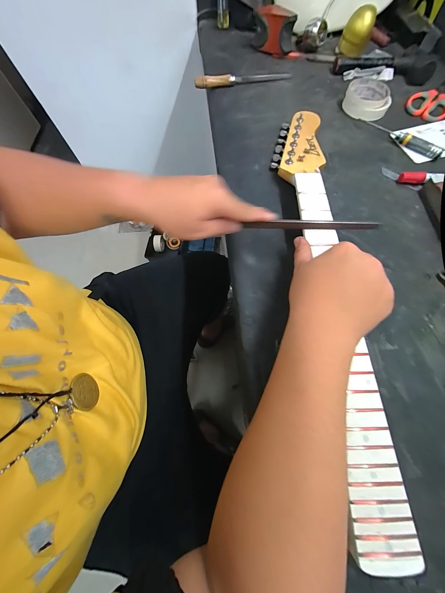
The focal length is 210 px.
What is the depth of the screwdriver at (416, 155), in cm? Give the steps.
Edges: (368, 123), (444, 121)
Physical span parallel to the image plane ≈ 15.3 cm
Span in pixels = √((444 − 368)² + (123 − 121)²) = 76 px
Depth = focal length × physical span ÷ span in pixels = 210 × 15.3 ÷ 76 = 42.3 cm
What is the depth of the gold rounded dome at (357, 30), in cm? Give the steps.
Edges: (368, 4), (347, 57)
Physical span parallel to the image plane ≈ 13.9 cm
Span in pixels = √((368 − 347)² + (57 − 4)²) = 57 px
Depth = focal length × physical span ÷ span in pixels = 210 × 13.9 ÷ 57 = 51.2 cm
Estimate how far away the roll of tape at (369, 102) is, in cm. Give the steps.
Edges: (342, 100), (391, 100)
Physical span parallel to the image plane ≈ 10.6 cm
Span in pixels = 391 − 342 = 49 px
Depth = focal length × physical span ÷ span in pixels = 210 × 10.6 ÷ 49 = 45.4 cm
